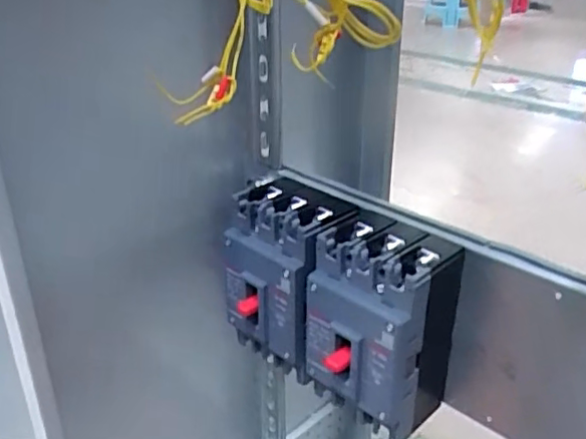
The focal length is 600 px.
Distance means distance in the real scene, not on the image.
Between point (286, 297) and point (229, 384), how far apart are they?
11.42 inches

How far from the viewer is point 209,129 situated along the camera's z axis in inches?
20.84

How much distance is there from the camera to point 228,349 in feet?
2.116

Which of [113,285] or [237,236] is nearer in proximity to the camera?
[237,236]

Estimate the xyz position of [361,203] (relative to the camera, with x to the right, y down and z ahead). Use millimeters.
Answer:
(48, -11, 422)

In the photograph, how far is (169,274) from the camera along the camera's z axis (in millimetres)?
640

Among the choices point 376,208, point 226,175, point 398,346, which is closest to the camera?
point 398,346

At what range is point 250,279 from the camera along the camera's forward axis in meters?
0.424

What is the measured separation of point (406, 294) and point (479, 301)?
0.185 ft

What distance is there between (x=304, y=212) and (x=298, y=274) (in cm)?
4.5

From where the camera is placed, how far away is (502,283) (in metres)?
0.352

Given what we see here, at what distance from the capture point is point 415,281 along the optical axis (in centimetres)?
33.7

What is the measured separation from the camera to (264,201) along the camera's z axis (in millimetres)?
422

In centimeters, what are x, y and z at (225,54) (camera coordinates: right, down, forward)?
(-3.9, -9.6, 35.1)

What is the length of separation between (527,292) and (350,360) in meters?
0.114

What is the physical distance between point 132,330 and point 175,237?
13.6 centimetres

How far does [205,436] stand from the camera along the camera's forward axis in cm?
68.1

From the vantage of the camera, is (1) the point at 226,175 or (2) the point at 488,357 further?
(1) the point at 226,175

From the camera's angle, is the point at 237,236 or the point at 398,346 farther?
the point at 237,236

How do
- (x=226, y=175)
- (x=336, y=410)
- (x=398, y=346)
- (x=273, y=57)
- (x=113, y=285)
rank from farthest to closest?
(x=336, y=410) > (x=113, y=285) > (x=226, y=175) > (x=273, y=57) > (x=398, y=346)

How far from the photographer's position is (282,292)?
40.6cm

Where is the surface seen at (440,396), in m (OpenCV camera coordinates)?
(0.103, 0.124, 0.419)

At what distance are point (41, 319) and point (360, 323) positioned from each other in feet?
1.545
